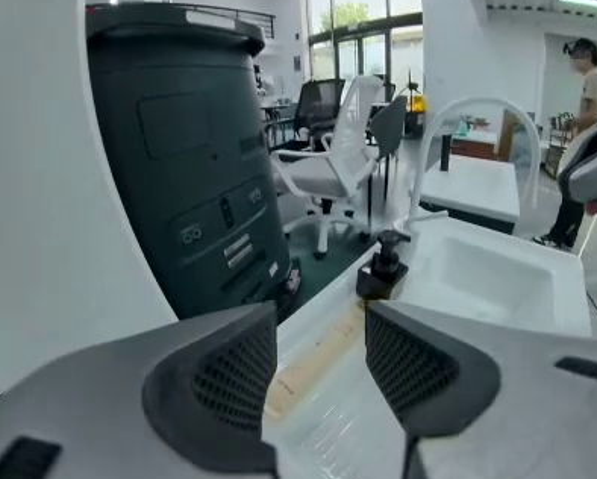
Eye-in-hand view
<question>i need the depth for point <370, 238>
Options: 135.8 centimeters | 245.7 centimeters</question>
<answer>135.8 centimeters</answer>
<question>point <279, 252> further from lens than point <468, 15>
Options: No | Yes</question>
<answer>No</answer>
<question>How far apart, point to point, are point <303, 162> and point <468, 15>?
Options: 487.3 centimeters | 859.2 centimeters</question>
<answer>487.3 centimeters</answer>
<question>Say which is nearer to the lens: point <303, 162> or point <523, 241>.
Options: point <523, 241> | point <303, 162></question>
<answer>point <523, 241></answer>
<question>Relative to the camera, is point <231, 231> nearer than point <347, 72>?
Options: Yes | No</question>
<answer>Yes</answer>
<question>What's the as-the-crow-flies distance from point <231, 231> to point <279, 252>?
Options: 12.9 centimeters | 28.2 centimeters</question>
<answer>28.2 centimeters</answer>
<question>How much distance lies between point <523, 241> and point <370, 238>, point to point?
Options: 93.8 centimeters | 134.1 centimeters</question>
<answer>93.8 centimeters</answer>
